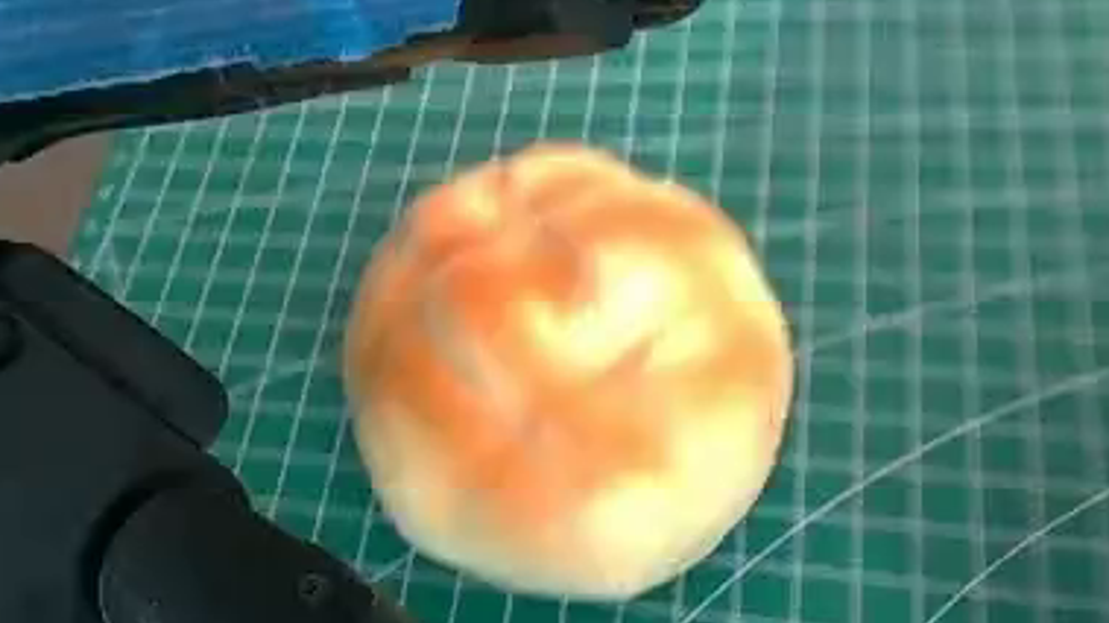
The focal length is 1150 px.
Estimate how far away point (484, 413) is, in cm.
17.3
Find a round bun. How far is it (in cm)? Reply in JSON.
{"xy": [572, 364], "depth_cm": 17.3}
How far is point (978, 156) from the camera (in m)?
0.230
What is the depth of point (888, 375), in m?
0.210
